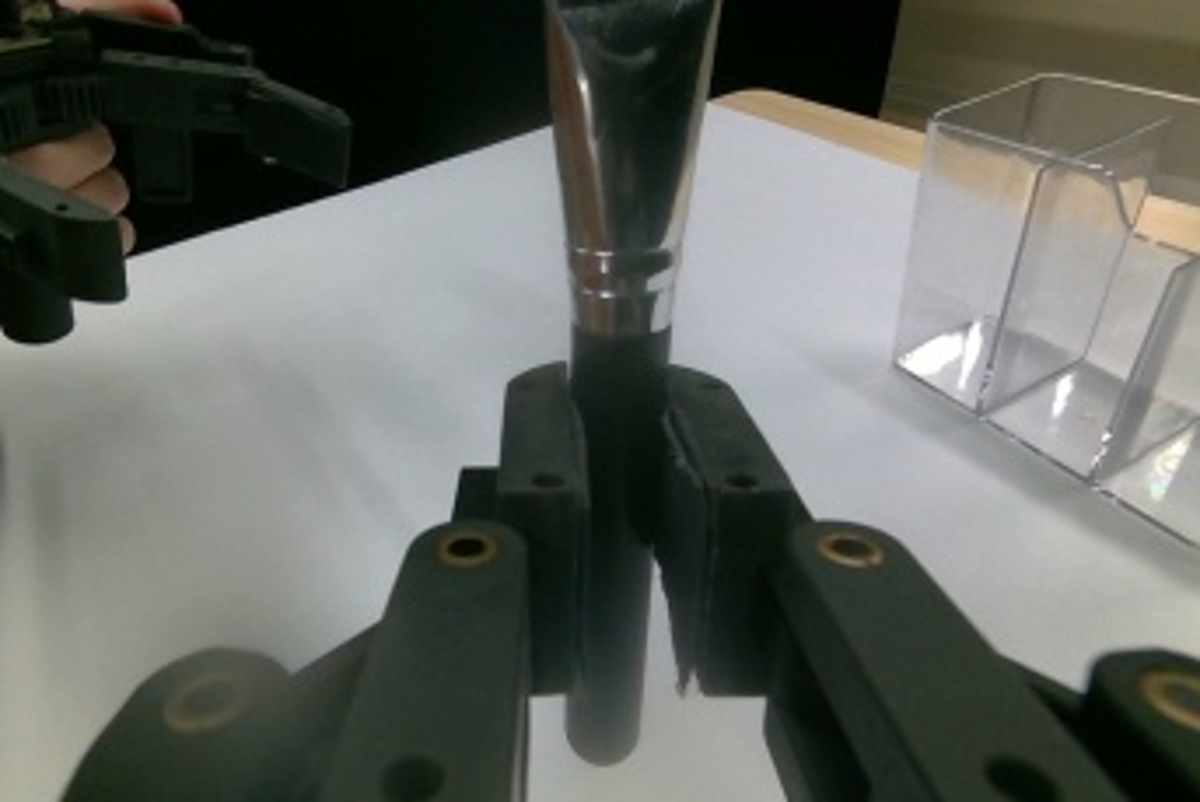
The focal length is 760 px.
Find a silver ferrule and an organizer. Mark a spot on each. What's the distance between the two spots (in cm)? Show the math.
Silver ferrule: pixel (631, 12), depth ~ 6.5 cm
Organizer: pixel (1093, 320), depth ~ 21.9 cm
Offset in the image plane ~ 15.3 cm
Depth offset = 21.9 - 6.5 = 15.4 cm
Distance = sqrt(offset in the image plane**2 + depth offset**2) = sqrt(15.3**2 + 15.4**2) = 21.7 cm
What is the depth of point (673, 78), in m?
0.066
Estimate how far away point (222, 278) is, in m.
0.451
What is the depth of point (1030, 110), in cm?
26.3
